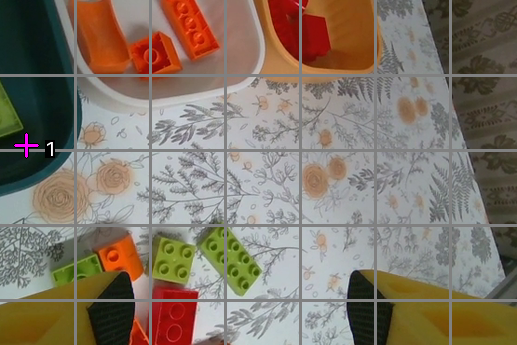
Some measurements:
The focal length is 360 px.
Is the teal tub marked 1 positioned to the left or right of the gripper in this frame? Left.
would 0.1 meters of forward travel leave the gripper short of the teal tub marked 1 Yes.
